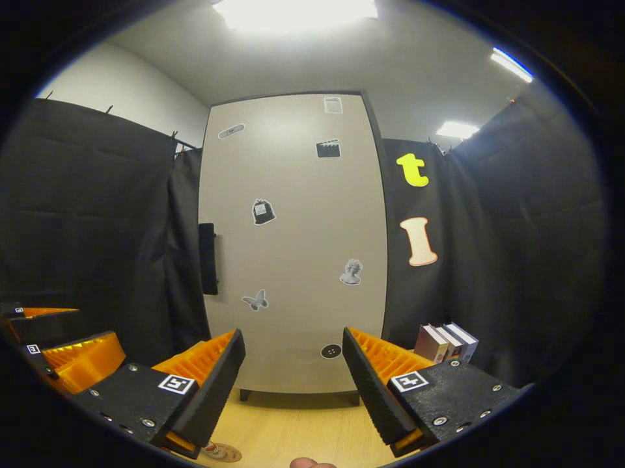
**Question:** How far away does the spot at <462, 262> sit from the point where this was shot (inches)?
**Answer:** 27.5 in

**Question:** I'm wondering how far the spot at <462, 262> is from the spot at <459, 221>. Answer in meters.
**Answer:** 0.206 m

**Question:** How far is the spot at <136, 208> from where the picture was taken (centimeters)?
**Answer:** 53.7 cm

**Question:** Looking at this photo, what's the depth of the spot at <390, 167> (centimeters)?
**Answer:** 97.0 cm

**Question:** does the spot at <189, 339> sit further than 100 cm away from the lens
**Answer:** nope

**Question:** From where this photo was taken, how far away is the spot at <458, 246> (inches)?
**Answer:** 29.2 in

